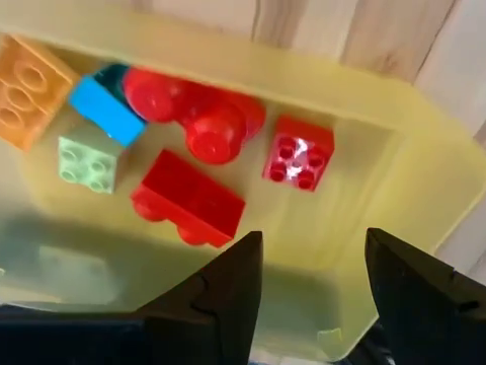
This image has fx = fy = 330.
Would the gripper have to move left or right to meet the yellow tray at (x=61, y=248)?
left

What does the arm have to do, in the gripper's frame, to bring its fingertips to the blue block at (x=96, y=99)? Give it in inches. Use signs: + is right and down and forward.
(-3.8, -1.6, 2.2)

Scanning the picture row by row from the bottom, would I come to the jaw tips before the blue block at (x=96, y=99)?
Yes

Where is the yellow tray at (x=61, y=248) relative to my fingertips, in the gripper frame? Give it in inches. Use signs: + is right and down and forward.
(-7.1, 2.9, 4.6)

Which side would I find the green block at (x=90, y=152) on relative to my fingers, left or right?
left

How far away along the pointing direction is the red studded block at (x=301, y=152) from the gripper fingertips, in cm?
6.9

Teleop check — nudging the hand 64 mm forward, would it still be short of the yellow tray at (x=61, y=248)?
Yes

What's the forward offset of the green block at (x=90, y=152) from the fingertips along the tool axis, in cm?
7.9

